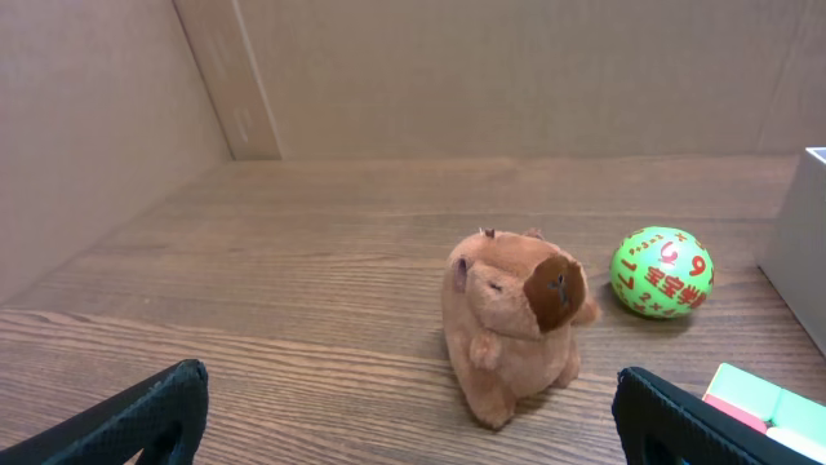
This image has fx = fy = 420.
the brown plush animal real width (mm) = 89
